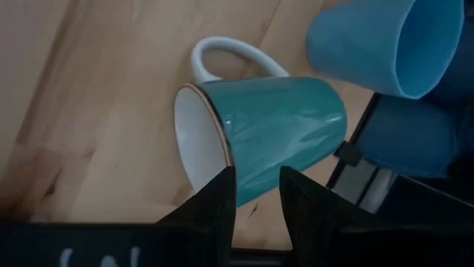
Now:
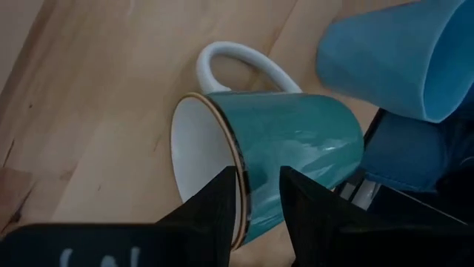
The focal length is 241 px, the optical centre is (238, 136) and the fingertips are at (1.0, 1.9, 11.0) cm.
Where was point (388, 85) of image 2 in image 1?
[366, 67]
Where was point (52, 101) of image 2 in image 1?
[74, 93]
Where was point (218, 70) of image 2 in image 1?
[210, 62]
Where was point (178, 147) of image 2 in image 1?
[181, 130]
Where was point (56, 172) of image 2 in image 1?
[81, 152]
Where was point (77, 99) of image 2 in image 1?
[93, 91]
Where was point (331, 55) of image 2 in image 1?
[318, 43]
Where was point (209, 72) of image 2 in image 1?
[201, 64]
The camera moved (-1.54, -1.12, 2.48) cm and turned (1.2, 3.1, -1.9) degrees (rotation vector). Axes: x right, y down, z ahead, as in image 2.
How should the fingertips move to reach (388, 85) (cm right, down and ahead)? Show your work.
Same point in image 1: (366, 67)
Lens distortion: small
Corrected for the turn = (366, 67) rotated by (-1.2, -3.1, 1.9) degrees = (351, 78)
Disparity in x = 351 − 388 = -37 px
Pixels from centre = 351 − 238 = 113 px
Depth = (focal length × move right − pixels from centre × move ahead) ÷ disparity = (241 × (-1.54) − 113 × 2.48) ÷ (-37) = (-371.14 − 280.24) ÷ (-37) = -651.38 ÷ (-37) = 17.6 cm
Right of the camera = (x − centre x) × depth ÷ focal length = (388 − 238) × 17.6 ÷ 241 = 11.0 cm
Down from the camera = (y − centre y) × depth ÷ focal length = (85 − 136) × 17.6 ÷ 241 = -3.7 cm
Offset = (right, down, depth) − fingertips = (11.0, -3.7, 17.6) − (1.0, 1.9, 11.0) = (10.0, -5.6, 6.6) cm
Between the fingers? no
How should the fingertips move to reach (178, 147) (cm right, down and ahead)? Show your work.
Same point in image 1: (181, 130)
Lens distortion: small
Corrected for the turn = (181, 130) rotated by (-1.2, -3.1, 1.9) degrees = (167, 133)
Disparity in y = 133 − 147 = -14 px
Pixels from centre = 133 − 136 = -3 px
Depth = (focal length × move down − pixels from centre × move ahead) ÷ disparity = (241 × (-1.12) − (-3) × 2.48) ÷ (-14) = (-269.92 − (-7.44)) ÷ (-14) = -262.48 ÷ (-14) = 18.7 cm
Right of the camera = (x − centre x) × depth ÷ focal length = (178 − 238) × 18.7 ÷ 241 = -4.7 cm
Down from the camera = (y − centre y) × depth ÷ focal length = (147 − 136) × 18.7 ÷ 241 = 0.9 cm
Offset = (right, down, depth) − fingertips = (-4.7, 0.9, 18.7) − (1.0, 1.9, 11.0) = (-5.7, -1.0, 7.7) cm
Between the fingers? no
